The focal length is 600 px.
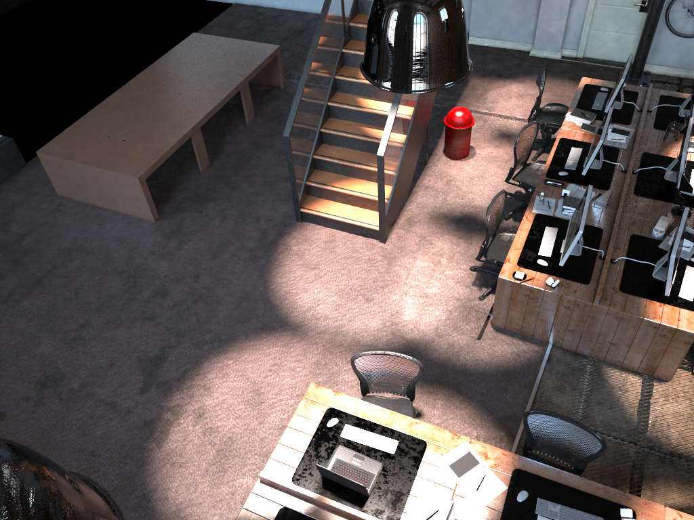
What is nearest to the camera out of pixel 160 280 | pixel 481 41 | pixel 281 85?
pixel 160 280

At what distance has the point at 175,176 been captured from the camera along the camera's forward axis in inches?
333

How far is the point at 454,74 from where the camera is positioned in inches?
90.2

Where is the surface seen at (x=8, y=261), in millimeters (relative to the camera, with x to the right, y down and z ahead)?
(-4175, 21, 7413)

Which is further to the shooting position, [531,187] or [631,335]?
[531,187]

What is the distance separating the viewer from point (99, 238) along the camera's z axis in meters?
7.61

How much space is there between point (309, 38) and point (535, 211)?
6695 millimetres

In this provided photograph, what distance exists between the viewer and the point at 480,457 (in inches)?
177

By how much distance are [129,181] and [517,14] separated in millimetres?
6958

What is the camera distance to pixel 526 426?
451 cm

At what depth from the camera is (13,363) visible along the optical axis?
6.29 metres

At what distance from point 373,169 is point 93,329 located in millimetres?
3662

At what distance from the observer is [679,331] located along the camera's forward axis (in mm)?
5229

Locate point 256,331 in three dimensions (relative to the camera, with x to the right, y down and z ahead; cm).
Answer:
(-96, 76, 640)

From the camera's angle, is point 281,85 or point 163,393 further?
point 281,85

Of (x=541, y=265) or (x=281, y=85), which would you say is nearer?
(x=541, y=265)

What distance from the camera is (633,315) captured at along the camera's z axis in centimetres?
534

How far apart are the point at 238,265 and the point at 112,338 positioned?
1.62 m

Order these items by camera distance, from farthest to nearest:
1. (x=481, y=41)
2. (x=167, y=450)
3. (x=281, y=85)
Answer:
(x=481, y=41)
(x=281, y=85)
(x=167, y=450)

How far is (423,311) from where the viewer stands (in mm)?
6459

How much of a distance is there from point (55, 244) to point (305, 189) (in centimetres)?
325

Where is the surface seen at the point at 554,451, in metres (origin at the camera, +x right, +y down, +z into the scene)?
(1.61, 1.48, 4.66)

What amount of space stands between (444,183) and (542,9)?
4.01 m
